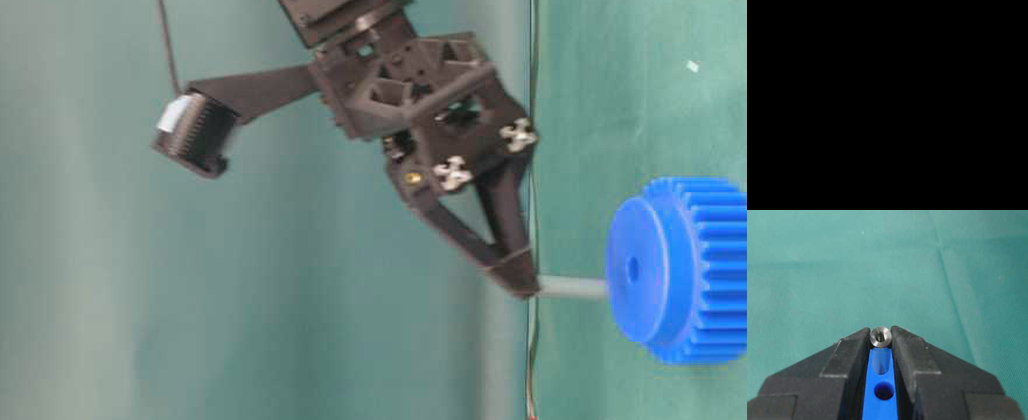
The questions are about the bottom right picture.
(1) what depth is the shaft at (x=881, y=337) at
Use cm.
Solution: 16.0 cm
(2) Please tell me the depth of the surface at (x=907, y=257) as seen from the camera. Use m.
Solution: 0.299 m
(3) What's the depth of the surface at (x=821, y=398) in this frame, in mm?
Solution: 76 mm
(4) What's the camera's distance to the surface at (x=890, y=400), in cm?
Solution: 19.2 cm
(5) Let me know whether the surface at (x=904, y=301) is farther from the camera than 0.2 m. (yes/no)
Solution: Yes
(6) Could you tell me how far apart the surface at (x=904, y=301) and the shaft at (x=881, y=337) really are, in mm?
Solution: 120 mm
